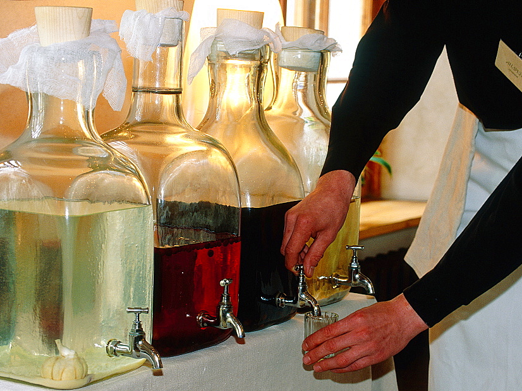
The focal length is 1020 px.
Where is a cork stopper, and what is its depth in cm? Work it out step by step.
Location: (62, 23)
Edge pixels: (36, 25), (90, 21)
Size in pixels = √((90 − 36)² + (25 − 21)²) = 54 px
Real size ≈ 6.6 cm
Distance = focal length × real size ÷ size in pixels = 1020 × 6.6 ÷ 54 = 124.7 cm
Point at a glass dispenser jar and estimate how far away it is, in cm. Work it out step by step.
Location: (56, 234)
Edge pixels: (47, 386), (69, 10)
Size in pixels = √((69 − 47)² + (386 − 10)²) = 377 px
Real size ≈ 46.4 cm
Distance = focal length × real size ÷ size in pixels = 1020 × 46.4 ÷ 377 = 125.5 cm
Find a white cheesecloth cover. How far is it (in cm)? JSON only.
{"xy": [58, 66], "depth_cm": 125.2}
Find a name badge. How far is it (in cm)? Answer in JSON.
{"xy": [514, 69], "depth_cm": 156.9}
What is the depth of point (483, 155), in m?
1.919
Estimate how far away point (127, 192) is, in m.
1.282
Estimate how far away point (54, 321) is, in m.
1.229
